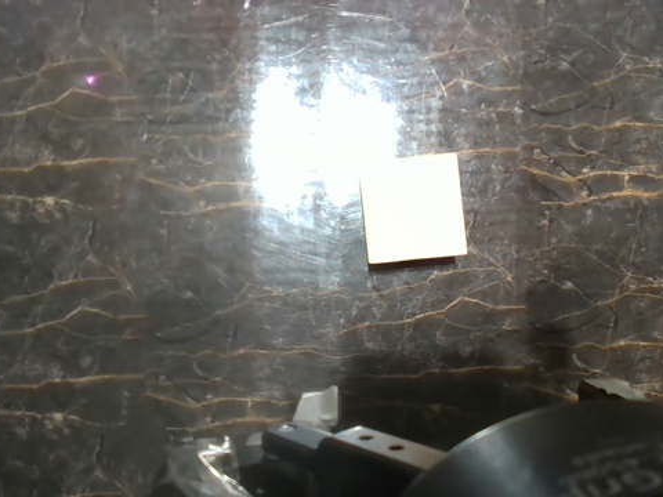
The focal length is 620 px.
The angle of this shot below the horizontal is 88 degrees.
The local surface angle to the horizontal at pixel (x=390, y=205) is 3 degrees.
